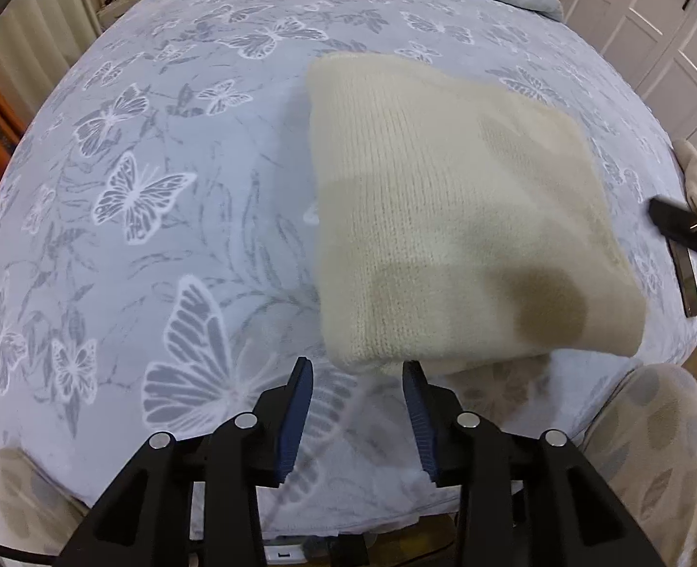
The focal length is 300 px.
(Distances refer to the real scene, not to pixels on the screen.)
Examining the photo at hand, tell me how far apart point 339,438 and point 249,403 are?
6.1 cm

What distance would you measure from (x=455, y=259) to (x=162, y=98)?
377 mm

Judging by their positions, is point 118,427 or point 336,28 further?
point 336,28

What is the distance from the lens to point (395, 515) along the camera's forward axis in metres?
0.160

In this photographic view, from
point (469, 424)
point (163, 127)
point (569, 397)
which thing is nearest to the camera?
point (469, 424)

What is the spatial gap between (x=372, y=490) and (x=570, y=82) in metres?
0.714

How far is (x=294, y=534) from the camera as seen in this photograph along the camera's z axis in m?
0.150

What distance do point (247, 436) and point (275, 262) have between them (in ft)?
0.488

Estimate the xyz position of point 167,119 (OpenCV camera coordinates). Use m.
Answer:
(-0.200, -0.180, 0.248)

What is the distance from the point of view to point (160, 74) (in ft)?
0.928

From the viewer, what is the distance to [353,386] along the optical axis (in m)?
0.180

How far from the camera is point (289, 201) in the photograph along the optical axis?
0.220m

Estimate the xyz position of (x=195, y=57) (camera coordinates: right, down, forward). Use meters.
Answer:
(-0.222, -0.325, 0.298)

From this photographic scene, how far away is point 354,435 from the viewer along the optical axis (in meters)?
0.170

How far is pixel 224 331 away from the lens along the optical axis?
18.6cm

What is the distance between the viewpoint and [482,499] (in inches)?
1.79

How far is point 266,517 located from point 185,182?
266 mm

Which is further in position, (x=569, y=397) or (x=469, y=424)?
(x=569, y=397)

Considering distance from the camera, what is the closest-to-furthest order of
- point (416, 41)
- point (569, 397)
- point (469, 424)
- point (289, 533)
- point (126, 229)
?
point (469, 424)
point (289, 533)
point (569, 397)
point (126, 229)
point (416, 41)

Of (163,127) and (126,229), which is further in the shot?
(163,127)

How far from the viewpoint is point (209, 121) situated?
247 millimetres

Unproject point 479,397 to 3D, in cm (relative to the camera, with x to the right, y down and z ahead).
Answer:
(8.9, 7.7, 18.0)

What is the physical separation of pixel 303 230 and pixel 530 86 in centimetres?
42.0
